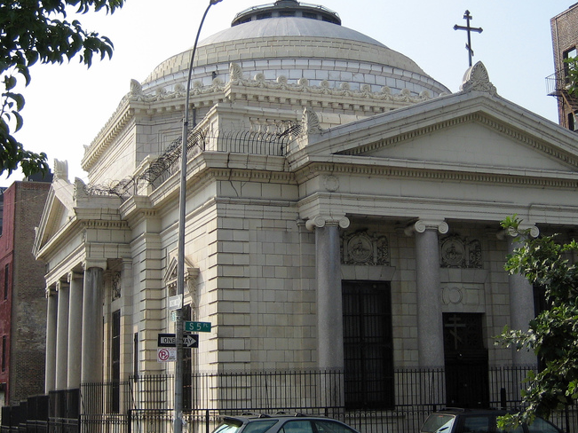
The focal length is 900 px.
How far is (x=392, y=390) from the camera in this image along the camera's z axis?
86.6 ft

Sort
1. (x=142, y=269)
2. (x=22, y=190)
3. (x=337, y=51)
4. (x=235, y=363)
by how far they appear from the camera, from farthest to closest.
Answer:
(x=22, y=190), (x=337, y=51), (x=142, y=269), (x=235, y=363)

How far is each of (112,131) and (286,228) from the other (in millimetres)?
16733

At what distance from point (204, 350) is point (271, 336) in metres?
2.04

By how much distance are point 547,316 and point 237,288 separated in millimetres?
15074

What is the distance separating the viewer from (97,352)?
33.1 metres

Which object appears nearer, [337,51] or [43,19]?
[43,19]

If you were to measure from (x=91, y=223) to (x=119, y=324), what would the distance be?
3940 mm

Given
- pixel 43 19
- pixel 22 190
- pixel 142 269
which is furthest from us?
pixel 22 190

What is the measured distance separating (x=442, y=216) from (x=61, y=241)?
1726cm

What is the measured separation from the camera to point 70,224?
3397 centimetres

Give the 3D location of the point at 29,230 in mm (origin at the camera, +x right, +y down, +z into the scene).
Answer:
(-14357, 763, 51086)

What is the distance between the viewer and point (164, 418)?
91.7 feet

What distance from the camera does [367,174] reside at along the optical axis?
25.8 m

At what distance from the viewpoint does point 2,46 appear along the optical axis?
9561mm

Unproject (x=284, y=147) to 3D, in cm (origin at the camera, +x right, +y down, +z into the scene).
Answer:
(-13, -202, 2653)

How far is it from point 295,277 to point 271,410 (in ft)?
13.0

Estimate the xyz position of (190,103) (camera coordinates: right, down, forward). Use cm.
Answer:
(-394, -454, 3653)

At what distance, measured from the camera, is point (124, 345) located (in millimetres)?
31932

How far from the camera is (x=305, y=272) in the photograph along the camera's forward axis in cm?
2622

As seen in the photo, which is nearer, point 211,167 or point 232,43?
point 211,167

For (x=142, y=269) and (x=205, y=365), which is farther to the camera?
(x=142, y=269)

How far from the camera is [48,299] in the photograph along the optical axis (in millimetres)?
41496
